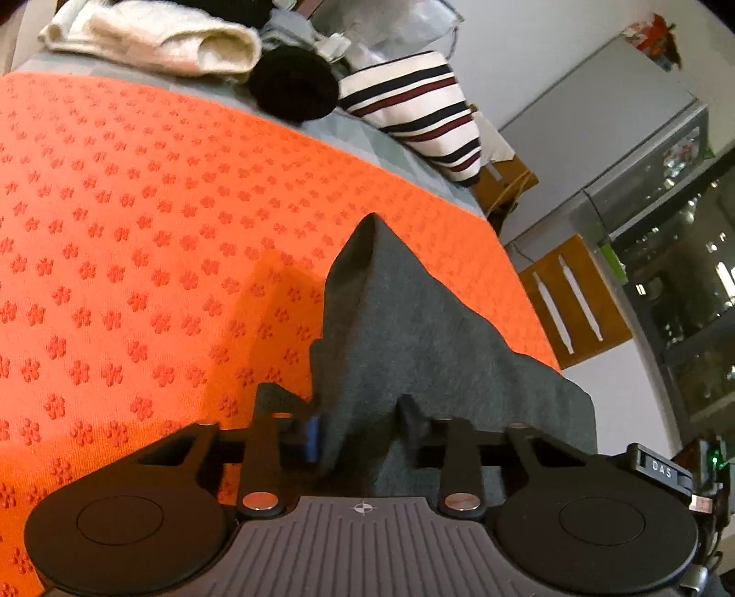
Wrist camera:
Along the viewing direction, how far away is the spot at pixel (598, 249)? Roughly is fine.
147 centimeters
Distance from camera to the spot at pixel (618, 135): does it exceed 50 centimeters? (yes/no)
Yes
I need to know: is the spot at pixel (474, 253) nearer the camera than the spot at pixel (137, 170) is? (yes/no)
No
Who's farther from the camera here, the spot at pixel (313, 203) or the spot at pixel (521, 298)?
The spot at pixel (521, 298)
